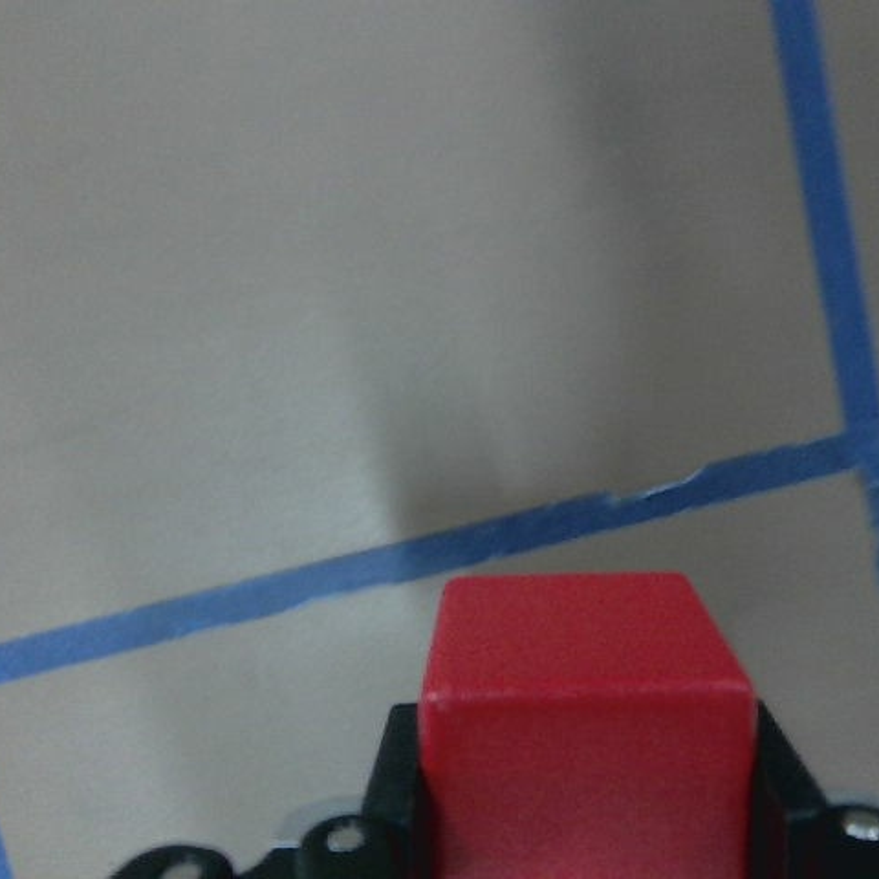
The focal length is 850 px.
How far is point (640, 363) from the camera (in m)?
0.218
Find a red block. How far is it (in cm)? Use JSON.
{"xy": [586, 709], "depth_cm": 12.4}
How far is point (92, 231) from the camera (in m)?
0.216
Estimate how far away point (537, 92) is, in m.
0.211
